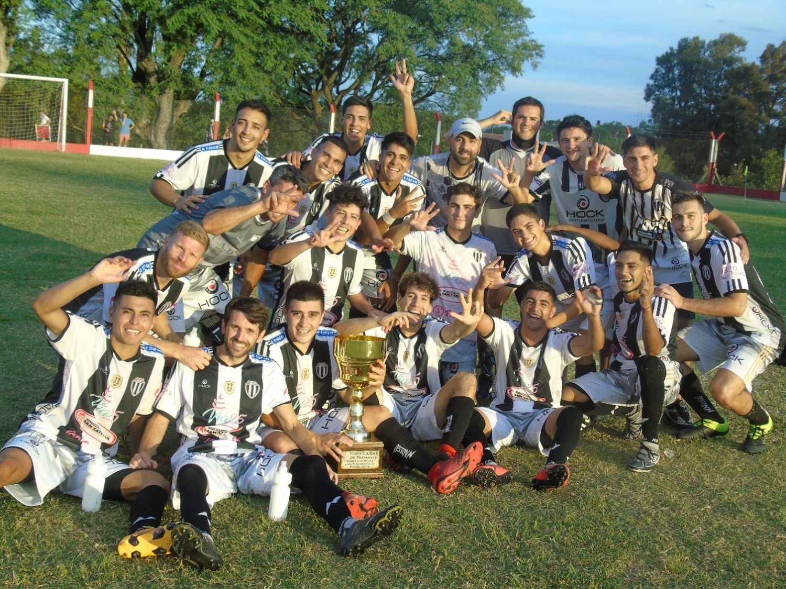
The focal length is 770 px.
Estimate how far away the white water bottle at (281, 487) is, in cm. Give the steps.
Endpoints: (285, 460), (276, 521)
Actual size ≈ 27.3 cm
Apparent size = √((285 - 276)² + (521 - 460)²) = 62 px
Depth = focal length · actual size / apparent size = 770 · 27.3 / 62 = 339.0 cm
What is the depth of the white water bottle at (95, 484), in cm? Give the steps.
Endpoints: (99, 448), (89, 512)
Actual size ≈ 28.3 cm
Apparent size = √((99 - 89)² + (512 - 448)²) = 65 px
Depth = focal length · actual size / apparent size = 770 · 28.3 / 65 = 335.2 cm
